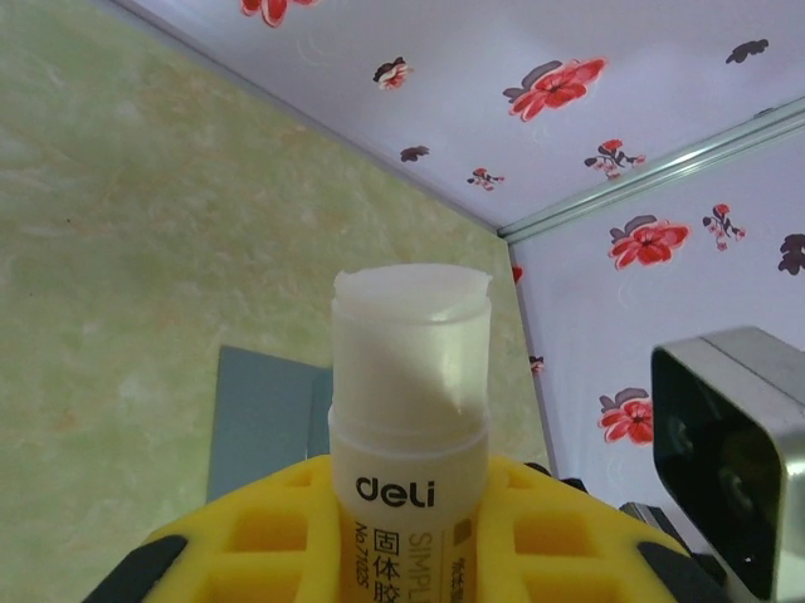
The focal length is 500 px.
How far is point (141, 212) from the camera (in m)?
0.374
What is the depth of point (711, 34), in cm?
54.9
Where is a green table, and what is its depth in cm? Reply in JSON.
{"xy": [126, 226], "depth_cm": 36.2}
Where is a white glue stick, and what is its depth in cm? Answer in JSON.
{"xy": [409, 377], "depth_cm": 6.2}
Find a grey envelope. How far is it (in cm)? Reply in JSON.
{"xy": [264, 421], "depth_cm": 40.2}
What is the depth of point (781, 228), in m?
0.675
